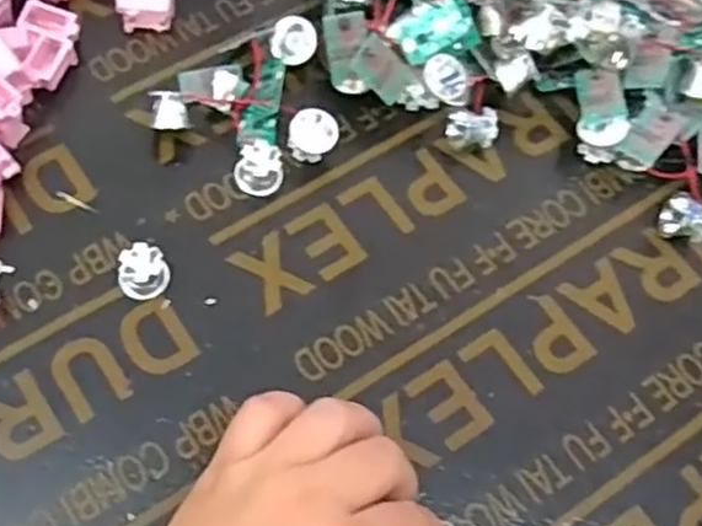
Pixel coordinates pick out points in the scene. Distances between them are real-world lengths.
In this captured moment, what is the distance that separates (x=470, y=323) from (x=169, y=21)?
0.229 m

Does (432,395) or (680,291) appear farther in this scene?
(680,291)

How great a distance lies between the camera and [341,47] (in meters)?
0.401

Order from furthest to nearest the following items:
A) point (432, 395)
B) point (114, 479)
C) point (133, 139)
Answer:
point (133, 139) → point (432, 395) → point (114, 479)

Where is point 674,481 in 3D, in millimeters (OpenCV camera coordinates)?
(142, 98, 365)

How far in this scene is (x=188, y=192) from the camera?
1.303ft

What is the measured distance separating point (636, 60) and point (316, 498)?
28.8 centimetres

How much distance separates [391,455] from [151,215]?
0.170 m

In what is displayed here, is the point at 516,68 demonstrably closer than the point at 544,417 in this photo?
No

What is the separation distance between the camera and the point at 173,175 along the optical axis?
401mm

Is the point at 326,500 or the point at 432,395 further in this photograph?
the point at 432,395

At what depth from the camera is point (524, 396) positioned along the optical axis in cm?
37.5

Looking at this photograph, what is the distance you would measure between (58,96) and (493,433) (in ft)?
0.911

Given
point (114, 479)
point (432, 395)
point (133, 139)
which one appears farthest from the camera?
point (133, 139)

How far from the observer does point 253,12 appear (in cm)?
45.6

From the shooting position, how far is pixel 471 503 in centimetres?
34.9

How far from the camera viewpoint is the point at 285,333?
37.1cm

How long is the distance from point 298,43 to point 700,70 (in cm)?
20.2

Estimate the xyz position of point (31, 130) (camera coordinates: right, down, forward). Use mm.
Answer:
(-165, -68, 401)

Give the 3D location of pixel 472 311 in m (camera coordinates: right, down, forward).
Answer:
(0.057, 0.024, 0.391)

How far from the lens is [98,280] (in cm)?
37.0

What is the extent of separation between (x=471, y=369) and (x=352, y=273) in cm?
7.2

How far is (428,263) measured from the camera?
0.398 metres
